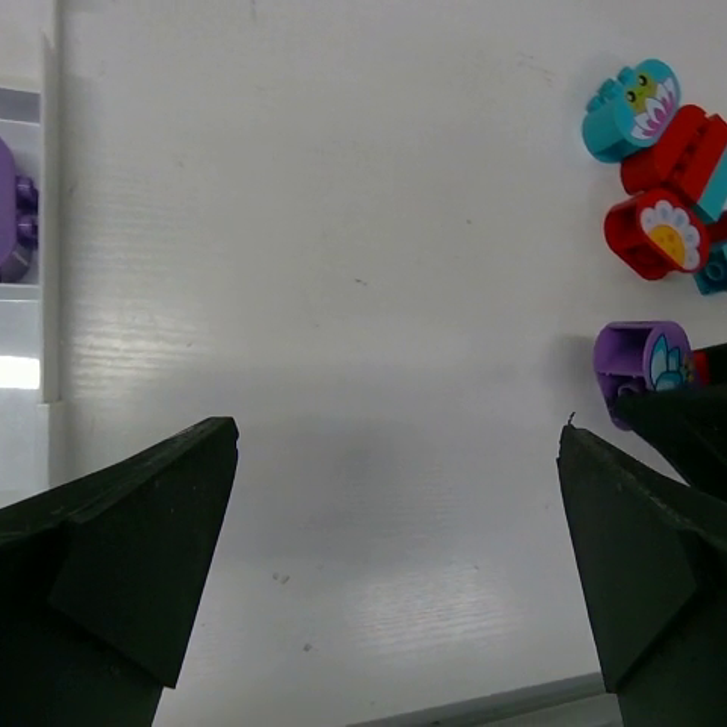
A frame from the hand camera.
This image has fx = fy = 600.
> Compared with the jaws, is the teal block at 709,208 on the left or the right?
right
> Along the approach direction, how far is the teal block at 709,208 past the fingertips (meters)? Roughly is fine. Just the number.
0.24
